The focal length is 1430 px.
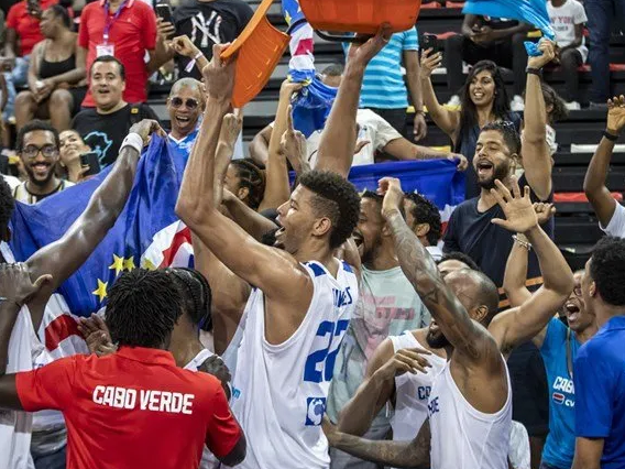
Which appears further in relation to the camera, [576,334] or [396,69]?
[396,69]

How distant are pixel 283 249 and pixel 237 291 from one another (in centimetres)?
44

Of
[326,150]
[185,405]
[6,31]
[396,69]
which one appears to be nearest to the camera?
[185,405]

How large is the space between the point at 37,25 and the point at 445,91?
3914mm

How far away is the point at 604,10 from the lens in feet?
40.1

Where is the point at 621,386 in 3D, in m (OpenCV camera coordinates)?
(1.18, 0.58, 5.51)

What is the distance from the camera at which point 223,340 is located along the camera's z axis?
6162 millimetres

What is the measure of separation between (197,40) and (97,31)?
0.92 meters

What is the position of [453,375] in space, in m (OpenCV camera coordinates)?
(0.53, 0.53, 5.41)

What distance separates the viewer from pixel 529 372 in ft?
23.4

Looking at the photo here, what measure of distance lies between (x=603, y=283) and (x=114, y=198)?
2036 millimetres

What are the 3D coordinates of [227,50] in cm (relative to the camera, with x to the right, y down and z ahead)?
(-32, -68, 526)

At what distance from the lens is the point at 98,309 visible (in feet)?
20.9

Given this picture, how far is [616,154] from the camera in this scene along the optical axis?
39.1 feet

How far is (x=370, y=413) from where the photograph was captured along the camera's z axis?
5.80 meters

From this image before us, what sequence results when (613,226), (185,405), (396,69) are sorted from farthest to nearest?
(396,69), (613,226), (185,405)

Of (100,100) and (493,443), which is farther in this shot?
(100,100)

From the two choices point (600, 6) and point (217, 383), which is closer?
point (217, 383)

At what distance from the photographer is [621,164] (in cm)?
1193

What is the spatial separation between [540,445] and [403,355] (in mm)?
2195

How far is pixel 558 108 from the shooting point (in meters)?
9.92

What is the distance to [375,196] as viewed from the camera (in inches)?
269

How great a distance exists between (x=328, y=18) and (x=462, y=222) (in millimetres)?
2804
